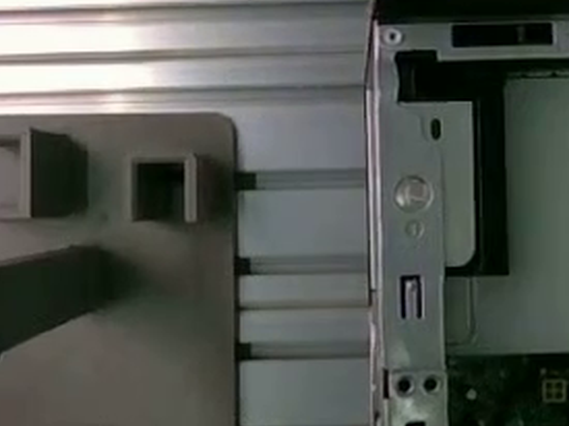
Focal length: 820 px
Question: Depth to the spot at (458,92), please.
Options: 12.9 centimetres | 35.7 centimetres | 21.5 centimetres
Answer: 21.5 centimetres

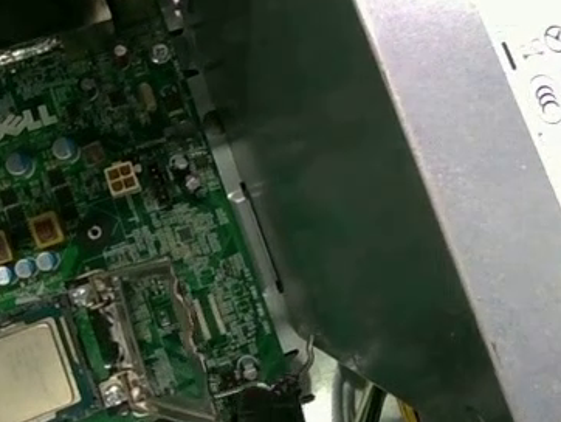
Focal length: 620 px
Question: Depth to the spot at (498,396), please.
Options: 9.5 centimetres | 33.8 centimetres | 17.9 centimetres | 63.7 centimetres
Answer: 9.5 centimetres

